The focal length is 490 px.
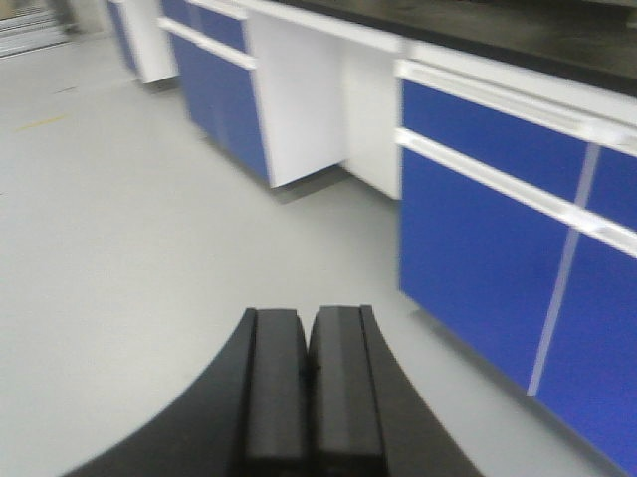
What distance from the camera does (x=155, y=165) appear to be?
212.0 cm

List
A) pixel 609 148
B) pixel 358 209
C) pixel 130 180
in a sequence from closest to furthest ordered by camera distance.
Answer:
pixel 609 148, pixel 358 209, pixel 130 180

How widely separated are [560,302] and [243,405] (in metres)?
0.841

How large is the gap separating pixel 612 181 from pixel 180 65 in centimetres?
166.5

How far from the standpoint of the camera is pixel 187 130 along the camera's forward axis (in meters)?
2.367

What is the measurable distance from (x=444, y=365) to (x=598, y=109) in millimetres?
720

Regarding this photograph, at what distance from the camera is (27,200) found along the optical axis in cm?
198.4

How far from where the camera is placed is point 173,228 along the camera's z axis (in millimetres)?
1719

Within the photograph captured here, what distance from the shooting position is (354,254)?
149.8 cm

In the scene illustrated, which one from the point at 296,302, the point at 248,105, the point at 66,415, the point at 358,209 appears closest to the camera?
the point at 66,415

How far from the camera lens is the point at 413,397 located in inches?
3.45

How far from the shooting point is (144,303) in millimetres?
1420

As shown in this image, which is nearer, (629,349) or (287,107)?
(629,349)

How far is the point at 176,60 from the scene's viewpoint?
1961mm

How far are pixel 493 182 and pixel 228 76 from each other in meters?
1.042

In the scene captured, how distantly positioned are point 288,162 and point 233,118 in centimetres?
24.9

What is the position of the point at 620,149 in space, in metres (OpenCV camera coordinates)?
(0.389, -0.082, 0.614)

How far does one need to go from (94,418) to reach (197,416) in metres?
1.228

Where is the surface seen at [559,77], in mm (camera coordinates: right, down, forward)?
(326, -179, 638)

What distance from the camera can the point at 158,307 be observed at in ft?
4.602

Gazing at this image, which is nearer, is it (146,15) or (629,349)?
(629,349)

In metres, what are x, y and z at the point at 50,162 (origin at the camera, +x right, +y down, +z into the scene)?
(-1.165, -0.242, 2.245)
